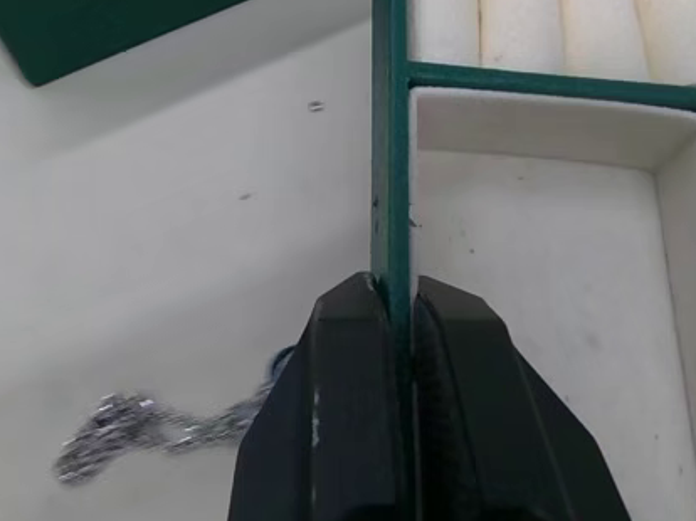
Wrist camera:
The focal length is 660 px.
> Is the surface at column 449, row 232 nearer than 0.083 m to the camera or not?
no
> Looking at this photo, would you say the surface at column 565, row 444 is nearer to the camera than the surface at column 170, row 74?
yes
> How far into the scene is the surface at column 202, row 168, counting from the camera?
approximately 0.189 m
> Is the surface at column 89, row 294 at less than 0.4 m from the camera?
yes
> Which one is more distant from the lens: the surface at column 96, row 414 or the surface at column 247, row 14?
the surface at column 247, row 14
> How much distance lies between the surface at column 202, row 168 and the surface at column 96, row 414, point to point?
approximately 0.072 m
> The surface at column 170, row 74 is how far from the surface at column 565, row 444?
approximately 0.171 m
